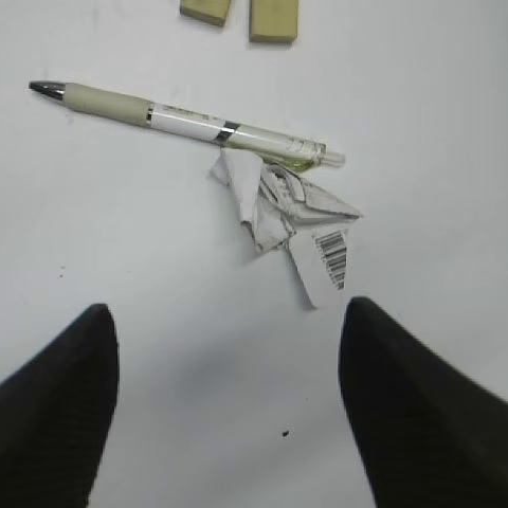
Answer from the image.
How far off is the pen at x=300, y=153 from the fingertips in each gripper direction, in centimeters?

right by 3.6 centimeters, up by 0.5 centimeters, forward by 14.5 centimeters

How should the TCP move, along its own three axes, to reach the eraser at x=273, y=23, in centimeters?

right by 2.2 centimeters, up by 6.2 centimeters, forward by 15.3 centimeters

Estimate the distance from the fingertips to the paper at x=288, y=212. Measure in centimeters.

approx. 13.0 centimeters

